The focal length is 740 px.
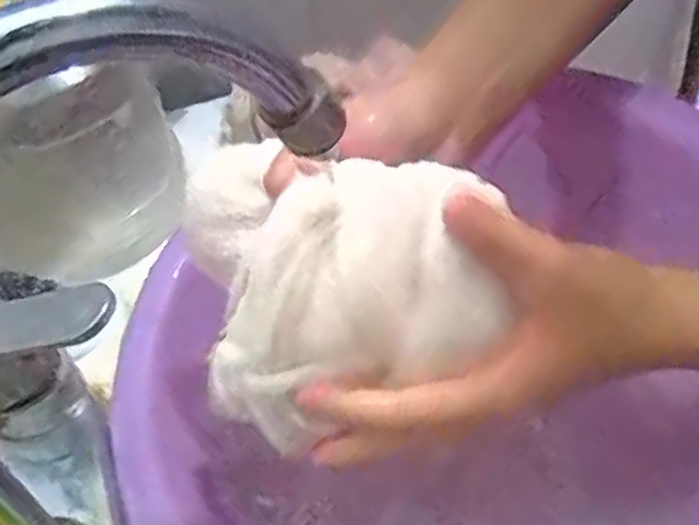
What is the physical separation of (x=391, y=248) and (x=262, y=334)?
63 mm

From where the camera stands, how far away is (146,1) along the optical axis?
0.187 metres

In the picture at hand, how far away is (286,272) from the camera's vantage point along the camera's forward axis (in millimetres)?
285

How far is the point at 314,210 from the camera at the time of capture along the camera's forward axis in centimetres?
28.6

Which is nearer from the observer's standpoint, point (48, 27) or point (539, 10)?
point (48, 27)

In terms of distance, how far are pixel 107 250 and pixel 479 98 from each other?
25.7cm

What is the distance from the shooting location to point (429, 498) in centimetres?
38.6

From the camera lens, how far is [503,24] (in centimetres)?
35.5

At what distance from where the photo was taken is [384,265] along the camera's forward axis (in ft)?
0.894

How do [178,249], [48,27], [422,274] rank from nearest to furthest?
1. [48,27]
2. [422,274]
3. [178,249]

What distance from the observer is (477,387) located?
27.5 cm

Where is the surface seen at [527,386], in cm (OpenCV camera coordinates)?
(6.7, 4.6, 27.8)

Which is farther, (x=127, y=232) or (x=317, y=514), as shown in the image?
(x=127, y=232)

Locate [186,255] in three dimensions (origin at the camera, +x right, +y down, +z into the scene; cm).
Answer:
(-9.8, -0.4, 44.4)

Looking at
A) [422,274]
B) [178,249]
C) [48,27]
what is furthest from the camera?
[178,249]

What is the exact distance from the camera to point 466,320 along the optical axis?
261 millimetres

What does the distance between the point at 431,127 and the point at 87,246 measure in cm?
24.3

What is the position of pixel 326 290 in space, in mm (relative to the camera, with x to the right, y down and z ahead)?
(-9, 10, 280)

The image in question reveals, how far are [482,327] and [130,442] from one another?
21.5cm

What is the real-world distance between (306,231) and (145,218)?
22.4 cm

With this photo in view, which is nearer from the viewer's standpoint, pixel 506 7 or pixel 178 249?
pixel 506 7

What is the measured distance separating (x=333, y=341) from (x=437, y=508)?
0.491 ft

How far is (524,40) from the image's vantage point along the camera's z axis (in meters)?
0.352
